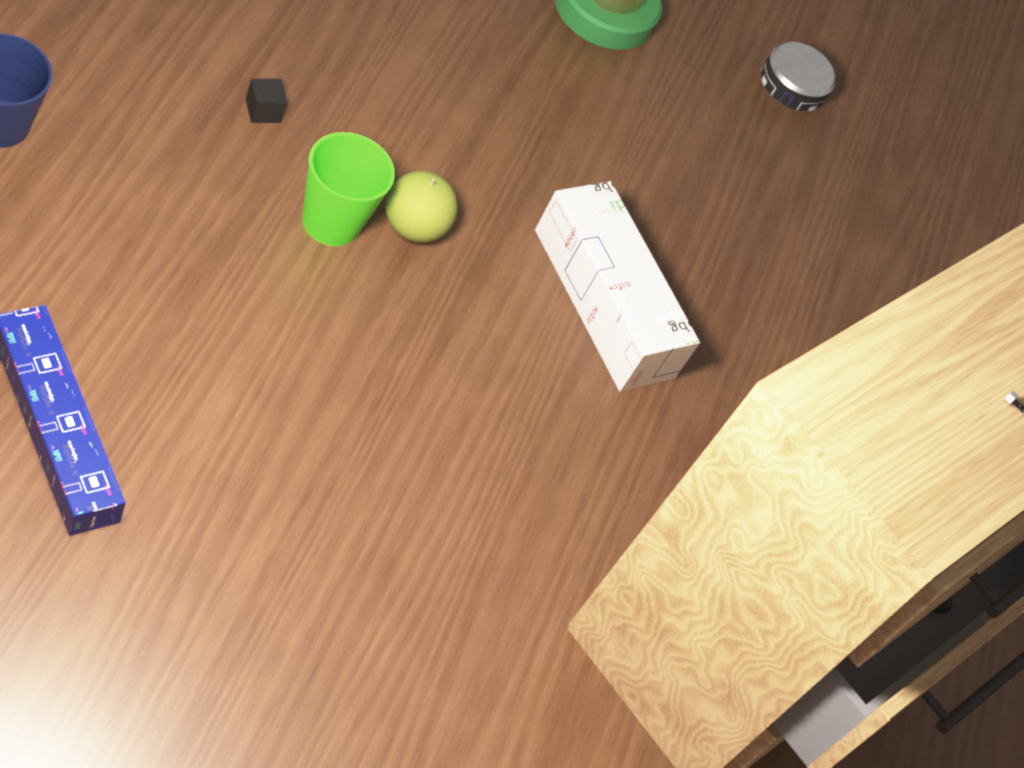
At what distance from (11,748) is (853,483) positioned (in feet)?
2.261

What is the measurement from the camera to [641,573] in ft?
4.936

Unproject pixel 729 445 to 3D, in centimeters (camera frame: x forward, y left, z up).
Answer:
(135.0, -16.5, -4.7)

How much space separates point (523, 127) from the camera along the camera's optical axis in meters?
1.954

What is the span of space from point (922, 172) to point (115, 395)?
3.355 ft

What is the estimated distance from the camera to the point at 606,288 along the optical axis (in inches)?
69.99

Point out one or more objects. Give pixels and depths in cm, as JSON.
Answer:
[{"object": "cube", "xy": [266, 100], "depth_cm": 181.5}, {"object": "box", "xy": [59, 421], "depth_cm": 153.6}]

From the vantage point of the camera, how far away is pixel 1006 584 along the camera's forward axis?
5.336 ft

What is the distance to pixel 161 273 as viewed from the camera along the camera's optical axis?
1699mm

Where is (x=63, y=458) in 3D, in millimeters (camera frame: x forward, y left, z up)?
(1518, 382, -63)

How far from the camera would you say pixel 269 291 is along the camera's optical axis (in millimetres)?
1727

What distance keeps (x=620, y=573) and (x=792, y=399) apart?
293 mm

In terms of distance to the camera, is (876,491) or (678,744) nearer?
(876,491)

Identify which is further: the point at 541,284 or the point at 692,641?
the point at 541,284

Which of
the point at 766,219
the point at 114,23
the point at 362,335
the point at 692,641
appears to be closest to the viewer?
the point at 692,641

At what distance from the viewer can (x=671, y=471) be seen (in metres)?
1.762

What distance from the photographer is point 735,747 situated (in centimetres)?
150.4

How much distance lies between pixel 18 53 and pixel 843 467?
2.988ft
